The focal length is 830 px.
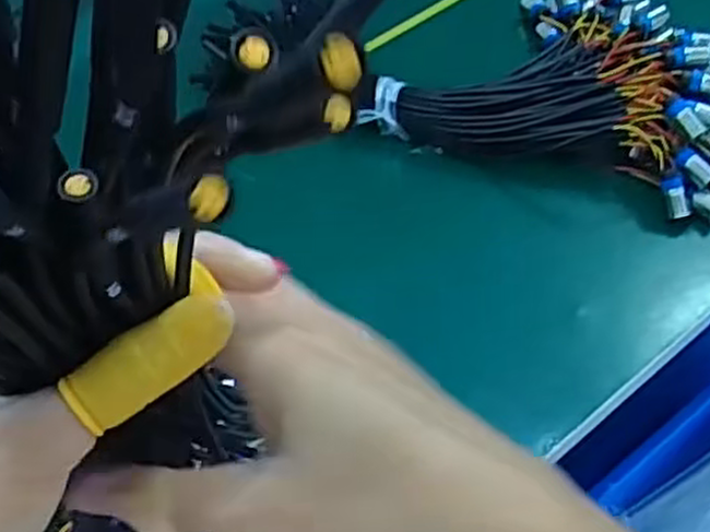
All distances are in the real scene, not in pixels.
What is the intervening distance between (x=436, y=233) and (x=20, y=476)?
496mm

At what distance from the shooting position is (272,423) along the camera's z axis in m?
0.263

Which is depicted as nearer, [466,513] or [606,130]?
[466,513]

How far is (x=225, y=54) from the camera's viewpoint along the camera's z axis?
0.766 meters

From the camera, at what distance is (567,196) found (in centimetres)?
63.6

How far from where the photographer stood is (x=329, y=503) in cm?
25.8

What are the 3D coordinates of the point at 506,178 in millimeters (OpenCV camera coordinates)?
(120, -70, 659)

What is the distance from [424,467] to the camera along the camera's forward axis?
25.5cm

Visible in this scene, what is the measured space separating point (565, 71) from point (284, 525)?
20.03 inches

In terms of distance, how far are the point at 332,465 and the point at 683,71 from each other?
0.490m

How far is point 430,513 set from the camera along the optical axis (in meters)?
0.255

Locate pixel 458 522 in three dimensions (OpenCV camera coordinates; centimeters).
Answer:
(3.2, 8.0, 25.8)

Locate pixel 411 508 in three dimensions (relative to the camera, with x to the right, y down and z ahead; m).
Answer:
(0.017, 0.074, 0.254)

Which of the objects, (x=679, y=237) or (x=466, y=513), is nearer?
(x=466, y=513)

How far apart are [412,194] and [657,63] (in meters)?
0.216

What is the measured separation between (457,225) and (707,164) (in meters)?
0.193

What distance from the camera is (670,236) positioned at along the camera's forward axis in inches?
23.81

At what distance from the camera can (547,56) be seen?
693mm

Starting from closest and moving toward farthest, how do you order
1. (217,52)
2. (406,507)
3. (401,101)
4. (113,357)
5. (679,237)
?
(113,357) → (406,507) → (679,237) → (401,101) → (217,52)

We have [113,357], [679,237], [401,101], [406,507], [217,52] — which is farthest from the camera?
[217,52]

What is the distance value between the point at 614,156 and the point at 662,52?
8.6 cm

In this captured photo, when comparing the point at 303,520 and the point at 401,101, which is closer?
the point at 303,520

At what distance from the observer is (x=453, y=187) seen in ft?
2.224
